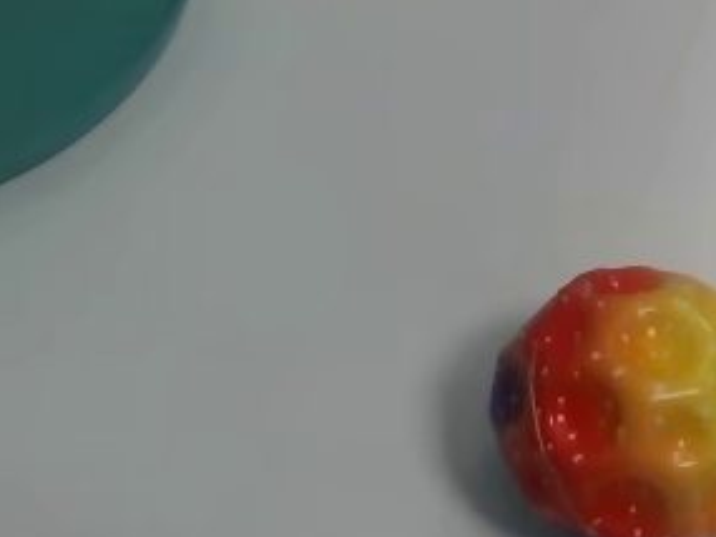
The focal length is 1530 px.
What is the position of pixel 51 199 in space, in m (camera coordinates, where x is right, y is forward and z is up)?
(-0.091, 0.450, 0.021)

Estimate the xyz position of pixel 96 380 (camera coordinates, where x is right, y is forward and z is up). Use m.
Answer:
(-0.071, 0.416, -0.031)

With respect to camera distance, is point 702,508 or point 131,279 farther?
point 131,279

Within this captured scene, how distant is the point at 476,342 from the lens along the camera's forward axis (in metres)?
0.426

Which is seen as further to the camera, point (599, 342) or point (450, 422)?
point (450, 422)

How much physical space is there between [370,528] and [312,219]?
3.88 inches

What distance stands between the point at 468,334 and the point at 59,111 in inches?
5.65

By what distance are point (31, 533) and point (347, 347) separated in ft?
0.326

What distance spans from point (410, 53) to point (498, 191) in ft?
0.196

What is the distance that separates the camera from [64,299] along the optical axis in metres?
0.430

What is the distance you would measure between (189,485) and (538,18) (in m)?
0.195

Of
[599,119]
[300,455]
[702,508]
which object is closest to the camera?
[702,508]

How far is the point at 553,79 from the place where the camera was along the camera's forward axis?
1.576 feet

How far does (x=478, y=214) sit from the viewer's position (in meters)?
0.450

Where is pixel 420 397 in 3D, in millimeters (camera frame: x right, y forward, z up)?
(17, 416, -35)

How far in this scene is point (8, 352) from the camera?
1.379 feet

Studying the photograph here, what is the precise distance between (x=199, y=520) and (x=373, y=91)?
0.501 ft

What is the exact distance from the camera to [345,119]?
47.0cm

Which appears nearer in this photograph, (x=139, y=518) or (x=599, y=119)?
(x=139, y=518)

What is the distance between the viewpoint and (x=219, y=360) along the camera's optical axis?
42.0cm

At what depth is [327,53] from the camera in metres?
0.484

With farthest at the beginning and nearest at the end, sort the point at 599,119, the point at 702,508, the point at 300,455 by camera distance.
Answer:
1. the point at 599,119
2. the point at 300,455
3. the point at 702,508

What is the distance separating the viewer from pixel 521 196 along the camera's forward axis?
0.454 metres
